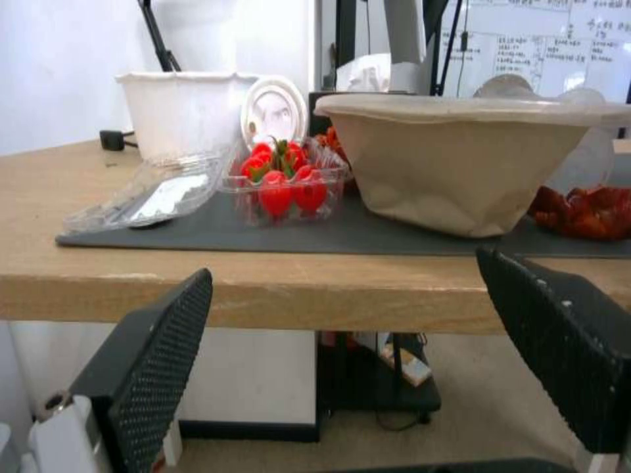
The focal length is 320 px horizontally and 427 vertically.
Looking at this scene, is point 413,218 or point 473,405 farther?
point 473,405

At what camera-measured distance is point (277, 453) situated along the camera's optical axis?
3.210 feet

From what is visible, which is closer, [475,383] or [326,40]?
[326,40]

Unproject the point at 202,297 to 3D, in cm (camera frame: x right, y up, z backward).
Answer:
(-3.9, -1.4, -10.7)

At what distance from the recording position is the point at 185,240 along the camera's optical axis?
0.209 metres

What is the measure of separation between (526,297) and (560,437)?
4.218 ft

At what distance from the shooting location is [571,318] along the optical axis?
0.076 m

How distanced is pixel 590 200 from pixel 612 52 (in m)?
3.085

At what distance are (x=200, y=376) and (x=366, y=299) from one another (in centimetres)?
93.0

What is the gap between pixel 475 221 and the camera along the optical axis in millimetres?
199

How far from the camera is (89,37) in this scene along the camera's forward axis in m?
0.734

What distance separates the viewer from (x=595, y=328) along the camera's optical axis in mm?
72

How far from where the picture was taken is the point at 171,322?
0.285ft

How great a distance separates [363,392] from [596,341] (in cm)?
107.1

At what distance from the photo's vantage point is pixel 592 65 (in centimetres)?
234.7

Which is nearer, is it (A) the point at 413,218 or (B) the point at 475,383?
(A) the point at 413,218

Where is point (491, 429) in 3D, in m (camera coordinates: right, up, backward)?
(0.580, -0.464, -1.062)

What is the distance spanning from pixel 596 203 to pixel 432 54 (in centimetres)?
248.1

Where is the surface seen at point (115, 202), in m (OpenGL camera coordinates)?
(-0.173, 0.027, -0.269)

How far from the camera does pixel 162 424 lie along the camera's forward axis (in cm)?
8.2

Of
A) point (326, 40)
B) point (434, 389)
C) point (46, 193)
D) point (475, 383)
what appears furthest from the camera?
point (475, 383)

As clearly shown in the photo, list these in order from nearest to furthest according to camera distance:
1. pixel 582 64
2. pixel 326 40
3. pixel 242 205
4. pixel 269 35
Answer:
1. pixel 242 205
2. pixel 269 35
3. pixel 326 40
4. pixel 582 64

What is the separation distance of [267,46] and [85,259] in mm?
626
